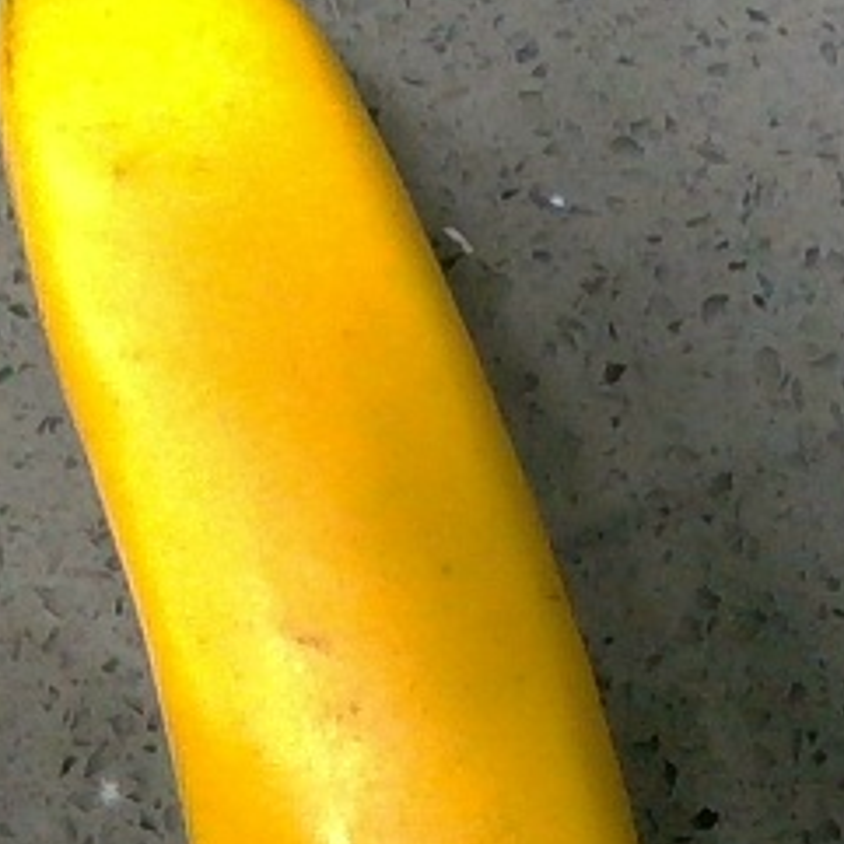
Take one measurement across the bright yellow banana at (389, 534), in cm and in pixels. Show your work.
Actual size ≈ 3.1 cm
Edge pixels: (135, 590), (529, 504)
Apparent size = √((529 - 135)² + (590 - 504)²) = 403 px
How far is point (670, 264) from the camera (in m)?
0.152
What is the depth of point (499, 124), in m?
0.153
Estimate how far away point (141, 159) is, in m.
0.112
